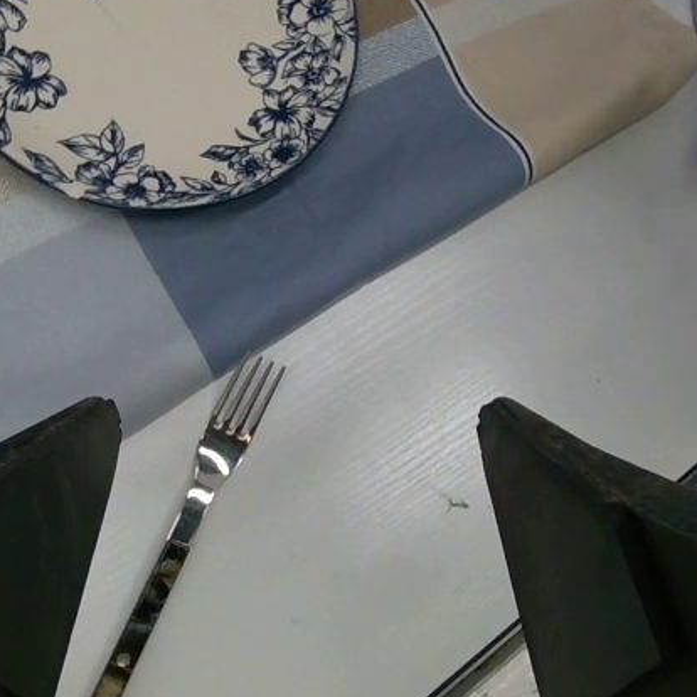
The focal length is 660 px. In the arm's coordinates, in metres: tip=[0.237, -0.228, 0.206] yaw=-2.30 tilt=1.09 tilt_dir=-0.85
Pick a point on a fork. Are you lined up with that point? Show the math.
Fork: at (246, 394)
Going straight down, the gripper lands at: (230, 438)
Offset right in the image ≈ 0.008 m
Offset up in the image ≈ 0.022 m
Image right, in the arm's axes = (cos(yaw), sin(yaw)) = (cos(-2.30), sin(-2.30)) = (-0.666, -0.746)
Image up, in the arm's axes = (-sin(yaw), cos(yaw)) = (0.746, -0.666)
Move = offset right · image right + offset up · image up = 0.008 · (-0.666, -0.746) + 0.022 · (0.746, -0.666) = (0.011, -0.021) m
Goal = tip + move = (0.237, -0.228) + (0.011, -0.021) = (0.248, -0.249) m
Length of the move = √(0.011² + (-0.021)²) = 0.024 m
Lined up (within 0.02 m)? 0.024 ≥ 0.02, so no
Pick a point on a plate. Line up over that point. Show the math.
Plate: at (145, 64)
Going straight down, the gripper lands at: (230, 438)
Offset right in the image ≈ -0.051 m
Offset up in the image ≈ 0.193 m
Image right, in the arm's axes = (cos(yaw), sin(yaw)) = (cos(-2.30), sin(-2.30)) = (-0.666, -0.746)
Image up, in the arm's axes = (-sin(yaw), cos(yaw)) = (0.746, -0.666)
Move = offset right · image right + offset up · image up = -0.051 · (-0.666, -0.746) + 0.193 · (0.746, -0.666) = (0.178, -0.090) m
Goal = tip + move = (0.237, -0.228) + (0.178, -0.090) = (0.415, -0.318) m
Length of the move = √(0.178² + (-0.090)²) = 0.199 m
Lined up already (within 0.02 m)? 0.199 ≥ 0.02, so no
